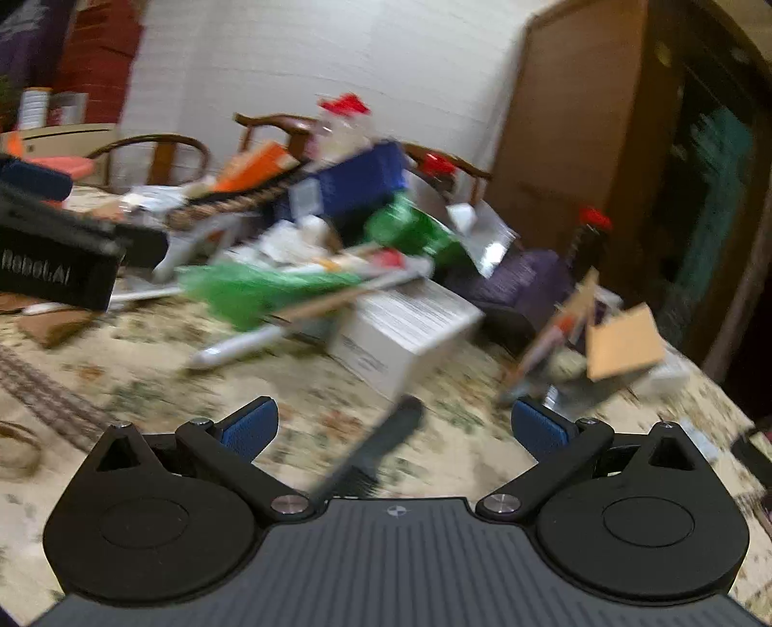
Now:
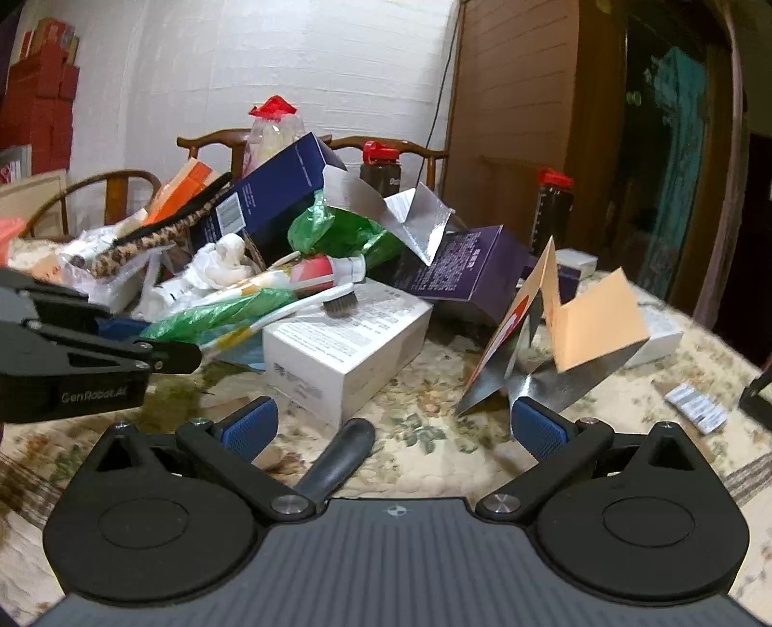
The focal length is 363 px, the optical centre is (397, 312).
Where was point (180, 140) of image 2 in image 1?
[239, 117]
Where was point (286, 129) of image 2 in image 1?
[356, 128]
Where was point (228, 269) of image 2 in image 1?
[306, 248]
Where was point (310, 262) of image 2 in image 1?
[383, 254]
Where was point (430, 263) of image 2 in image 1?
[484, 274]
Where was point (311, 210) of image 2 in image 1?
[393, 207]
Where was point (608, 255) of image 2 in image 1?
[635, 295]
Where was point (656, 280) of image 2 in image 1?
[671, 329]
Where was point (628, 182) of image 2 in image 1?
[660, 231]
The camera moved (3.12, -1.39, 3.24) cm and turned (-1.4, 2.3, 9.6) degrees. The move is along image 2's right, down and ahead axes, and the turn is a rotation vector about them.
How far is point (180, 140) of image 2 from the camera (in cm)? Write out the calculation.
Match in image 1: (239, 117)
Lens distortion: too large to triangulate
Depth by eye ≈ 89.8 cm
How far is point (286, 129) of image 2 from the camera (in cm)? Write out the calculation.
Match in image 1: (356, 128)
Lens distortion: too large to triangulate
Depth by eye ≈ 48.1 cm
